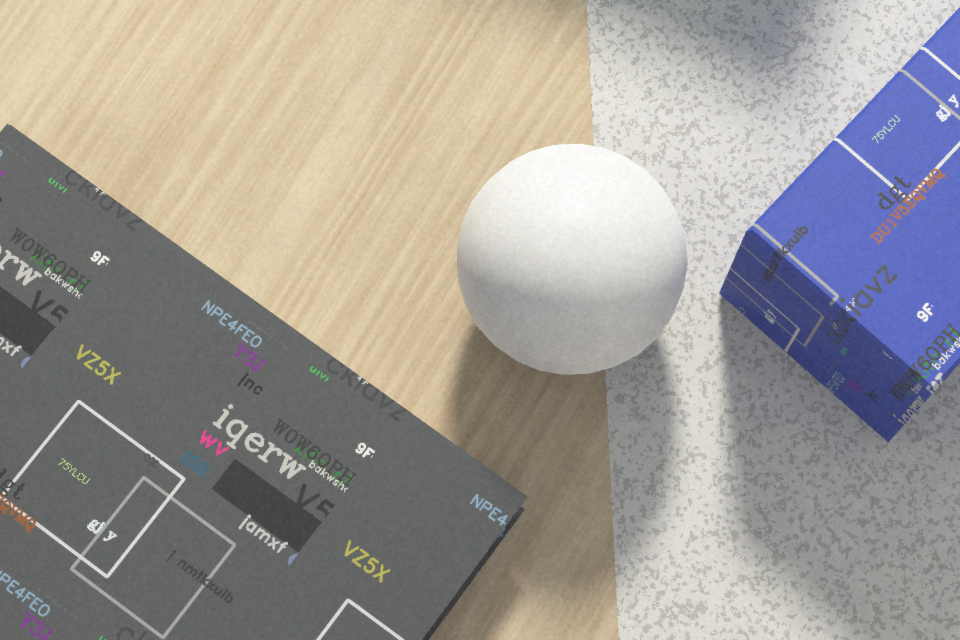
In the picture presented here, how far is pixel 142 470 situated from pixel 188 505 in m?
0.01

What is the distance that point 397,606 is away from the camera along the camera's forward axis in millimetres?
401

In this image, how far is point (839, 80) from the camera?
0.45 m

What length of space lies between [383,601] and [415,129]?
97mm

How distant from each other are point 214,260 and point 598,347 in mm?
83

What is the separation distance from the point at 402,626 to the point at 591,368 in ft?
0.19

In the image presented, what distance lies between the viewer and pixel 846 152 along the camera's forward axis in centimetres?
39.8

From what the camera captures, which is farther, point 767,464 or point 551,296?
point 767,464

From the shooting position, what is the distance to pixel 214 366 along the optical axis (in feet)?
1.35

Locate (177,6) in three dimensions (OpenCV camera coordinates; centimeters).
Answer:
(-6.1, -6.3, 44.7)

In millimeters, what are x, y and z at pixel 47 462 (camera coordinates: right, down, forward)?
(-80, 26, 407)

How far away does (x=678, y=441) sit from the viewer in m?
0.42

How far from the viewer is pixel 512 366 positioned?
1.404 ft

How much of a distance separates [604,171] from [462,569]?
0.252ft

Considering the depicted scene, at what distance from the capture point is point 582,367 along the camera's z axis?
40.4 centimetres

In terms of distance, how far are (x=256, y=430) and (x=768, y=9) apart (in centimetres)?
13.6

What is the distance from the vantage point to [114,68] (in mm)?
443

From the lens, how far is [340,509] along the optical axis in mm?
406

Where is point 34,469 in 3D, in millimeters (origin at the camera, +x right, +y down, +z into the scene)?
(-82, 27, 407)
